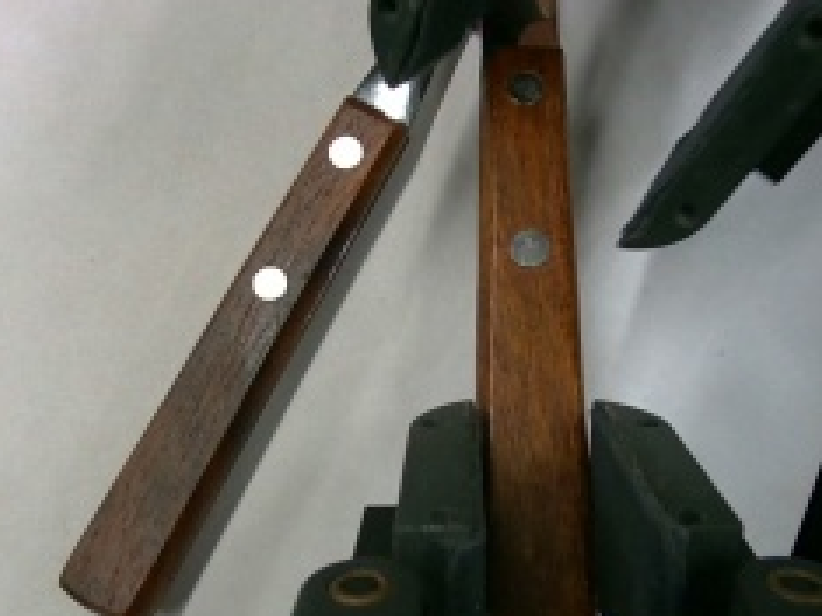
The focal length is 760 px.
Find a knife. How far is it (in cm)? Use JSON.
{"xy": [141, 537], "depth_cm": 12.6}
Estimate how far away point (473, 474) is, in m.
0.081
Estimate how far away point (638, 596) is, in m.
0.077
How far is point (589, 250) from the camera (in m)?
0.140
